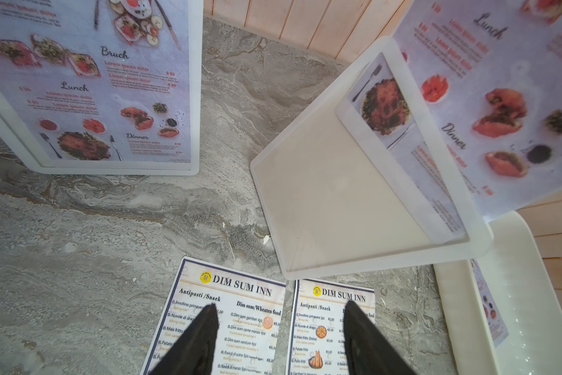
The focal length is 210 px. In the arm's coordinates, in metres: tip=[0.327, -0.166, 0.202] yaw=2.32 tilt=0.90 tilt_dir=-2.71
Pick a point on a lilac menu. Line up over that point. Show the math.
Lilac menu: at (92, 90)
Spot straight below the gripper: (224, 290)
Error right in the picture ≈ -0.135 m
Error up in the picture ≈ 0.149 m
Picture right, in the arm's axes = (cos(yaw), sin(yaw)) = (cos(2.32), sin(2.32)) = (-0.681, 0.732)
Picture up, in the arm's axes = (-sin(yaw), cos(yaw)) = (-0.732, -0.681)
Move = error right × picture right + error up × picture up = -0.135 × (-0.681, 0.732) + 0.149 × (-0.732, -0.681) = (-0.017, -0.200) m
Goal = tip + move = (0.327, -0.166) + (-0.017, -0.200) = (0.310, -0.366) m
Length of the move = √((-0.017)² + (-0.200)²) = 0.201 m
Lined up to begin with (within 0.02 m)? 0.201 ≥ 0.02, so no
